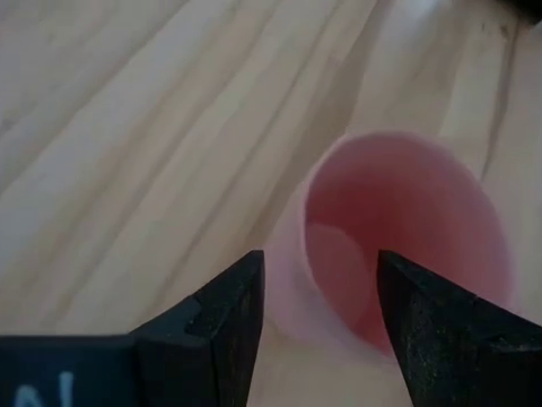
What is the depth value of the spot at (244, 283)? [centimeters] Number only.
8.2
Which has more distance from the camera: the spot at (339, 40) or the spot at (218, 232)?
spot at (339, 40)
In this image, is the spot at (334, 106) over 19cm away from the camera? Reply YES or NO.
YES
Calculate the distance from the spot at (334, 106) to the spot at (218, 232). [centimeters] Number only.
12.4
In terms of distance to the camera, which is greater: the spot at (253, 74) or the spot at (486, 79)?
spot at (486, 79)
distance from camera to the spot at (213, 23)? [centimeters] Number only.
25.4
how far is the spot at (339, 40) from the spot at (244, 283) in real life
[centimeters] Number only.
25.3
